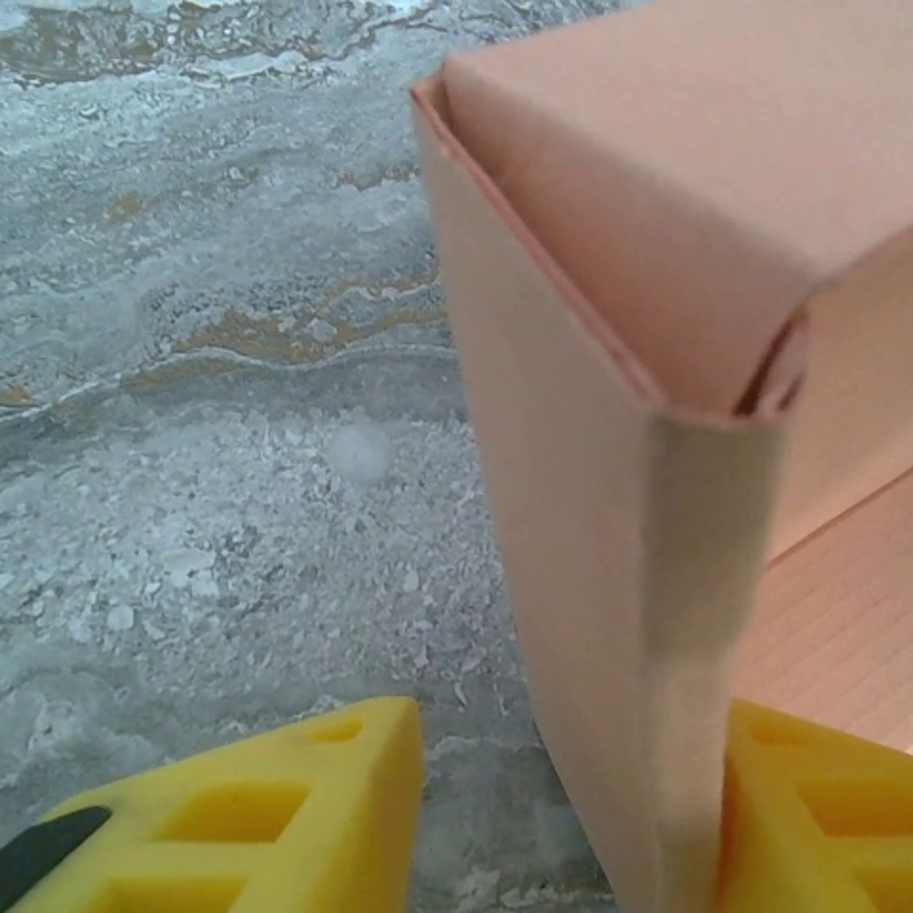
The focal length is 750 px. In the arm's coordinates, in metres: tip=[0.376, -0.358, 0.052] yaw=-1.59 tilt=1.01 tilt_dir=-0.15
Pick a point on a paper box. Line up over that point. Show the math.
Paper box: pixel (723, 210)
Where the gripper would land: (552, 738)
Error right in the image ≈ -0.002 m
Error up in the image ≈ 0.019 m
Image right, in the arm's axes = (cos(yaw), sin(yaw)) = (cos(-1.59), sin(-1.59)) = (-0.019, -1.000)
Image up, in the arm's axes = (-sin(yaw), cos(yaw)) = (1.000, -0.019)
Move = error right × image right + error up × image up = -0.002 × (-0.019, -1.000) + 0.019 × (1.000, -0.019) = (0.019, 0.002) m
New position = tip + move = (0.376, -0.358) + (0.019, 0.002) = (0.395, -0.356) m
Length of the move = √(0.019² + 0.002²) = 0.019 m
Lined up already (within 0.02 m)? 0.019 < 0.02, so yes
